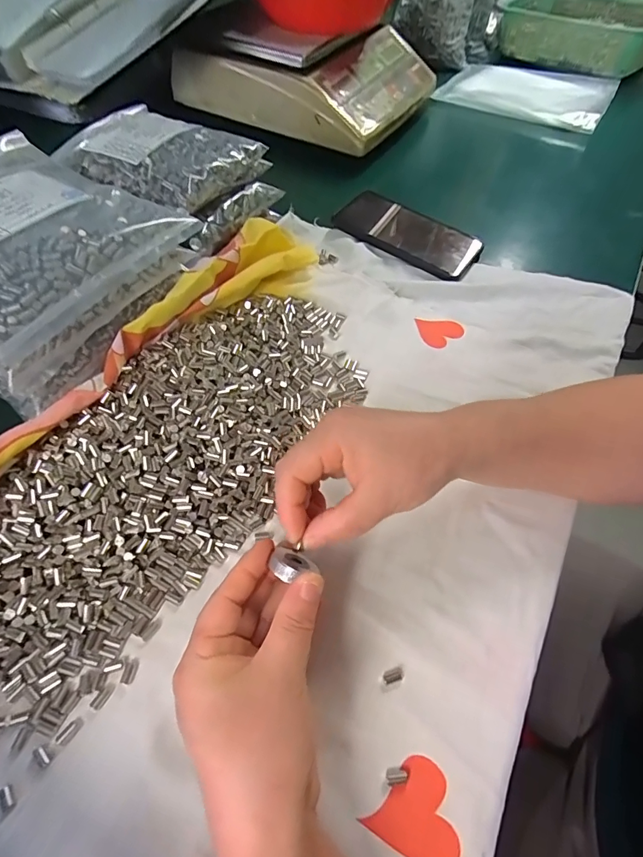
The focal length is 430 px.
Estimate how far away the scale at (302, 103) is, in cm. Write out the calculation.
Edges: (175, 101), (435, 75)
Real span: about 40.8 cm
Apparent span = sqrt((435 - 175)^2 + (101 - 75)^2) = 261 px
Distance from the camera = focal length * real span / apparent span = 430 * 40.8 / 261 = 67.2 cm
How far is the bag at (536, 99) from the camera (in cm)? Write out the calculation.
Edges: (442, 85), (608, 107)
Real span: about 28.7 cm
Apparent span = sqrt((608 - 442)^2 + (107 - 85)^2) = 167 px
Distance from the camera = focal length * real span / apparent span = 430 * 28.7 / 167 = 73.9 cm
